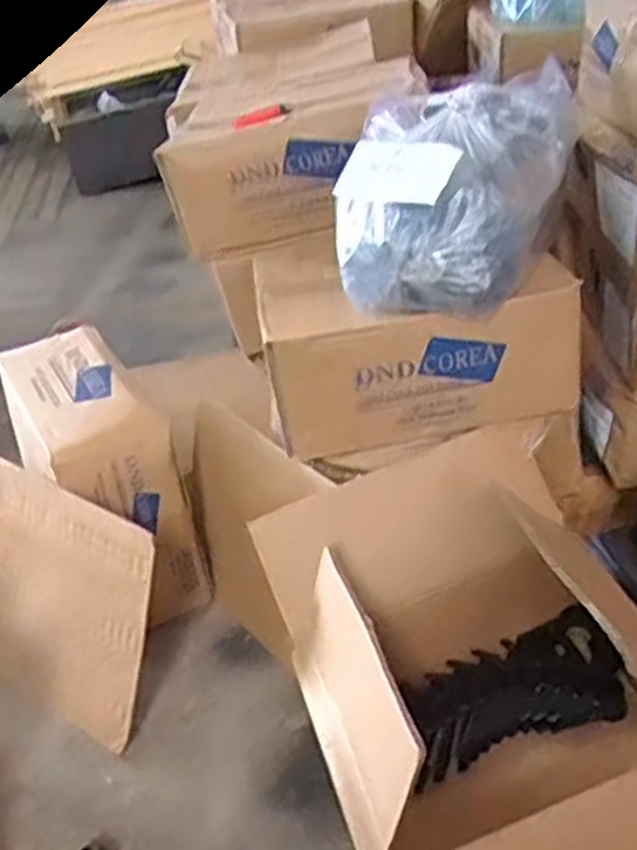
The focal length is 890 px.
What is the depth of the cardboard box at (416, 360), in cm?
104.1
